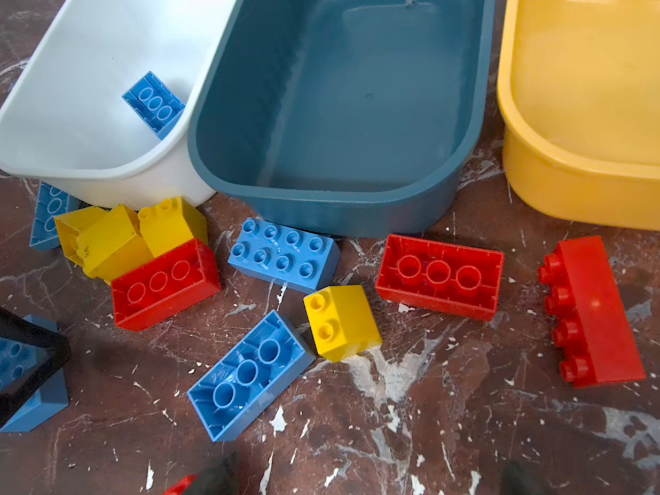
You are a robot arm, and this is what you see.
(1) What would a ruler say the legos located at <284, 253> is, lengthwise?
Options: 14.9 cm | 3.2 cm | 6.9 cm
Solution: 6.9 cm
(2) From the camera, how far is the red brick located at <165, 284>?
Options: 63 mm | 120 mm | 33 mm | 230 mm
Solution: 230 mm
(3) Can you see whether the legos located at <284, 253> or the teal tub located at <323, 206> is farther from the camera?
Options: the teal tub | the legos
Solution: the legos
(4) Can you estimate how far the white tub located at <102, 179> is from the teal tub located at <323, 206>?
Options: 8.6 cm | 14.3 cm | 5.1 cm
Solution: 14.3 cm
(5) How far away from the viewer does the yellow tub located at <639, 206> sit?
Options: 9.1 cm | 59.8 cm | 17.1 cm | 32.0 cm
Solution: 17.1 cm
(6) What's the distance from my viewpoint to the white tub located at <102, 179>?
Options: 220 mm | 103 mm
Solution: 220 mm
